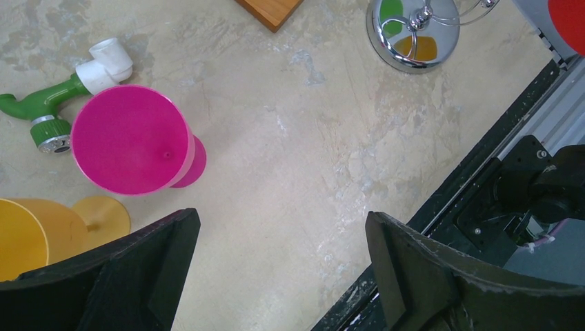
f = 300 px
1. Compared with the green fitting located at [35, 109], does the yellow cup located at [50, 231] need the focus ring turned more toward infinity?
no
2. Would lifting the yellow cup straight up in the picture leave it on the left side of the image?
yes
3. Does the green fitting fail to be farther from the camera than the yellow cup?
no
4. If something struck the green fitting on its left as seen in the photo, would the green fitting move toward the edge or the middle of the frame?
the middle
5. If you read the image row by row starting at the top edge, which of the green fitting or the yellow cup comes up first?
the green fitting
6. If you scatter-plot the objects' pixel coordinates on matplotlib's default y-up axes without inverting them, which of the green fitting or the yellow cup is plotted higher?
the yellow cup
